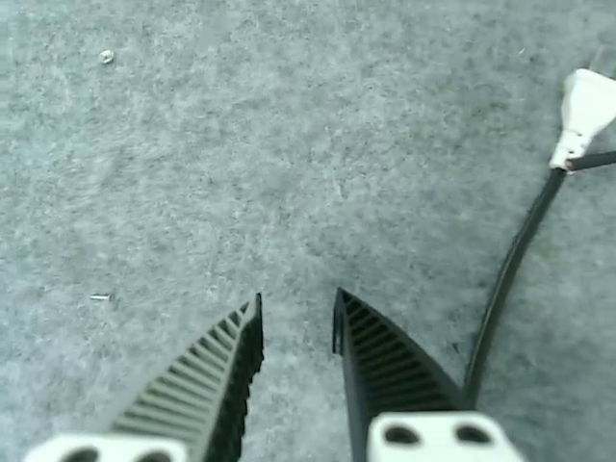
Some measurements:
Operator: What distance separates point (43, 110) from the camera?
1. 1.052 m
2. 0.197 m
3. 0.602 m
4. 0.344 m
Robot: 2
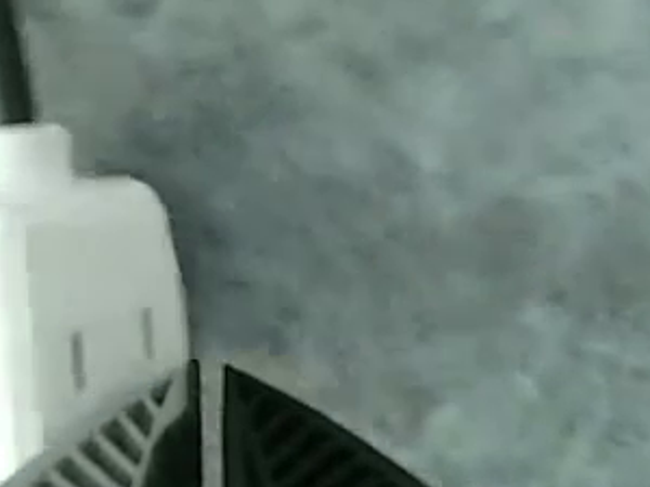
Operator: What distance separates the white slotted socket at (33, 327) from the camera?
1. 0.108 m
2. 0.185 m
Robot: 1
